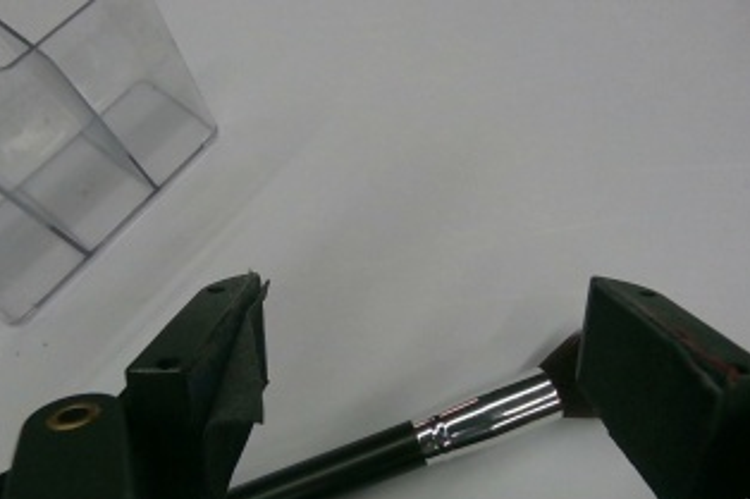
camera to the chrome ferrule distance pls
Give it in mm.
around 180 millimeters

The chrome ferrule — how wide is it in reality (mm)?
around 15 millimeters

I'm curious how long the chrome ferrule is. Give it in mm.
around 51 millimeters

